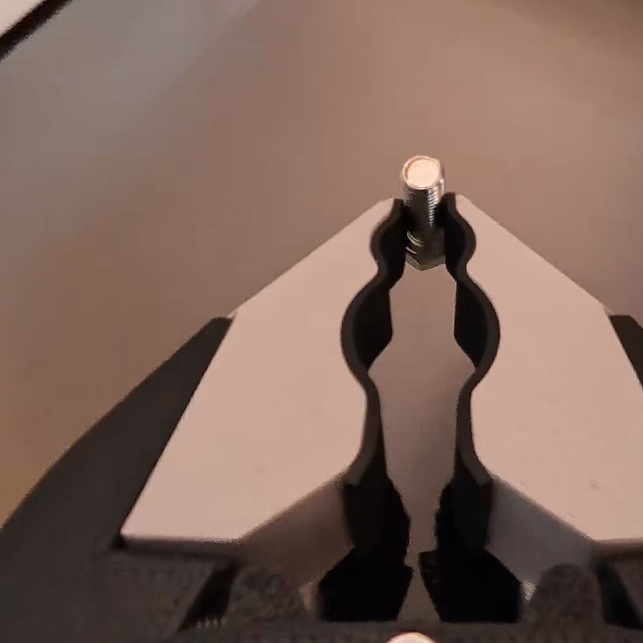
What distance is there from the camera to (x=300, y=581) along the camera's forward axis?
3.10 inches

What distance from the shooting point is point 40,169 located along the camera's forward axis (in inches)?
11.44

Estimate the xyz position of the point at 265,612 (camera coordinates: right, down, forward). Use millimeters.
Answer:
(-4, 27, 63)

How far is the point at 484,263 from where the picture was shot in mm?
104

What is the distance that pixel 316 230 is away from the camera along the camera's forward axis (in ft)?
0.75

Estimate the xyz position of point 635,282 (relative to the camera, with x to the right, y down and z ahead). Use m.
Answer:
(0.105, -0.013, 0.179)

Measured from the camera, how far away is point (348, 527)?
0.08 meters

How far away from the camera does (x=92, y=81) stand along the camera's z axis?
30.1cm

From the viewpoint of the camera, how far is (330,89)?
251mm

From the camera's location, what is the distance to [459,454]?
7.9 cm

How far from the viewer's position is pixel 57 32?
0.32 m
